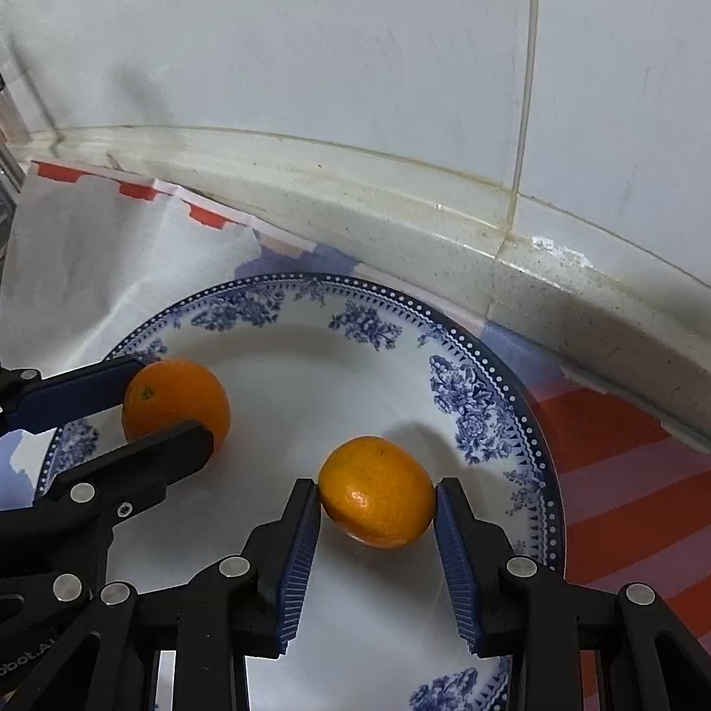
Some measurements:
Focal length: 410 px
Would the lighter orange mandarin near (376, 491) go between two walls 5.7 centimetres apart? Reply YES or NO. YES
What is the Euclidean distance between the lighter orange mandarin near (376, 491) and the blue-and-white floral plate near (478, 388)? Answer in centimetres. About 6.0 centimetres.
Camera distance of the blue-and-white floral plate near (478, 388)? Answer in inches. 5.6 inches, roughly.
